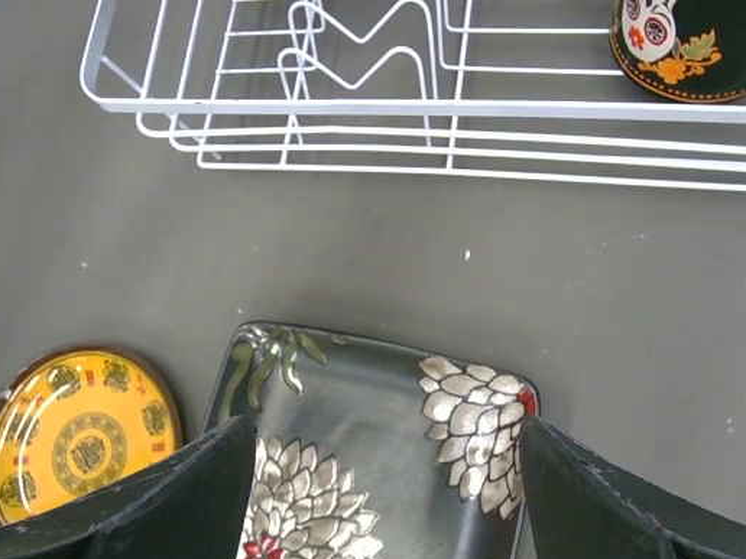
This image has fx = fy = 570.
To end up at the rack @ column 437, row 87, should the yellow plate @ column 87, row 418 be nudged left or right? right
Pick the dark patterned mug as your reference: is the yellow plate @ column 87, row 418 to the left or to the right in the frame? left
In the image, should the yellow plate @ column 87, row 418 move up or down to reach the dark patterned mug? up
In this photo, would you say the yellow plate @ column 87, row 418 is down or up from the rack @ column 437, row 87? down
